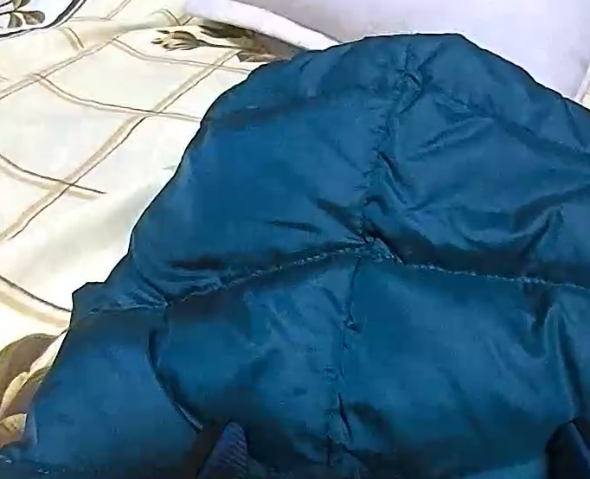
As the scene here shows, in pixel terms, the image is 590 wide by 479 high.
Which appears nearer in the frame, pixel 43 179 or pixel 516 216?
pixel 516 216

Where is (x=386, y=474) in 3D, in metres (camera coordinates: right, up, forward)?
(0.018, -0.050, 0.106)

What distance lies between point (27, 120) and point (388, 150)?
0.279 meters

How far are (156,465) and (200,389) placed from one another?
21 mm

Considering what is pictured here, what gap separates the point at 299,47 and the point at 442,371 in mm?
412

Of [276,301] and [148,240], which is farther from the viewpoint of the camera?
[148,240]

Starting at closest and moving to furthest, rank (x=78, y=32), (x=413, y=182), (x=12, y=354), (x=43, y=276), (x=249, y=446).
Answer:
1. (x=249, y=446)
2. (x=413, y=182)
3. (x=12, y=354)
4. (x=43, y=276)
5. (x=78, y=32)

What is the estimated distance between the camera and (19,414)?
0.161m

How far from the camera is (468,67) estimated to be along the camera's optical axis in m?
0.156

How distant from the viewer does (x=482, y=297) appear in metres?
0.115

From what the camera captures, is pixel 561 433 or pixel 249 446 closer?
pixel 561 433

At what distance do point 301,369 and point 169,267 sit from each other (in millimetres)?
52

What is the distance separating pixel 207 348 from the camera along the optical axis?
0.403ft

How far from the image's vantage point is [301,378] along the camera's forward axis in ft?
0.380

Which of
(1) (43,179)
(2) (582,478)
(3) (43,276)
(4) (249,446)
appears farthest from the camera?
(1) (43,179)

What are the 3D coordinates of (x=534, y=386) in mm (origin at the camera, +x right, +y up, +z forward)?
(51, -32, 103)

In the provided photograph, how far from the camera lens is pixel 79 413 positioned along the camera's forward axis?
12.1 cm

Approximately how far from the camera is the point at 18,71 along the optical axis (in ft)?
1.202

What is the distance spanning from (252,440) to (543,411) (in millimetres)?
66

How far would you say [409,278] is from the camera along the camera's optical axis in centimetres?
12.0

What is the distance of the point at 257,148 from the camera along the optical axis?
0.151 m

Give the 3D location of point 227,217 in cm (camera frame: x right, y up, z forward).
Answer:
(-1.8, 0.6, 14.5)

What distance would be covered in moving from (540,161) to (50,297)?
19.7 centimetres
